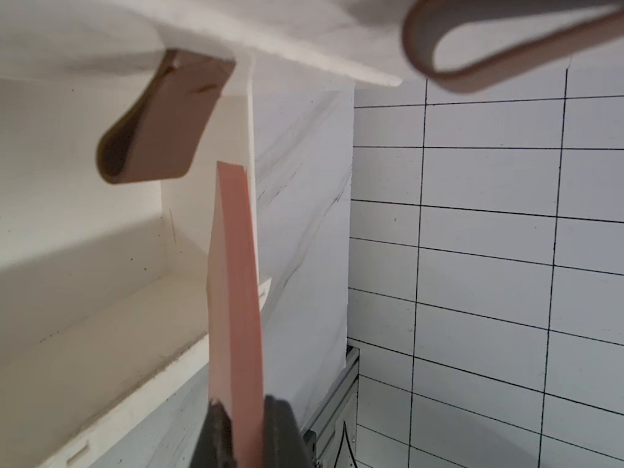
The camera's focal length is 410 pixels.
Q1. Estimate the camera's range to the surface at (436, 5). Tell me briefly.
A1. From where the picture was taken, the surface at (436, 5) is about 2.4in away.

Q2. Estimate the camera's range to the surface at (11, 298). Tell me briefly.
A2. From where the picture was taken, the surface at (11, 298) is about 6.8in away.

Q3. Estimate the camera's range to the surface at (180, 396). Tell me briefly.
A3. From where the picture was taken, the surface at (180, 396) is about 12.2in away.

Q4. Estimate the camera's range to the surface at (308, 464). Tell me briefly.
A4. From where the picture was taken, the surface at (308, 464) is about 3.1in away.

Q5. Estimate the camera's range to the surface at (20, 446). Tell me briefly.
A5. From where the picture was taken, the surface at (20, 446) is about 5.0in away.

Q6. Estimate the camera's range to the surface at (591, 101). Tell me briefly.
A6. From where the picture was taken, the surface at (591, 101) is about 22.0in away.

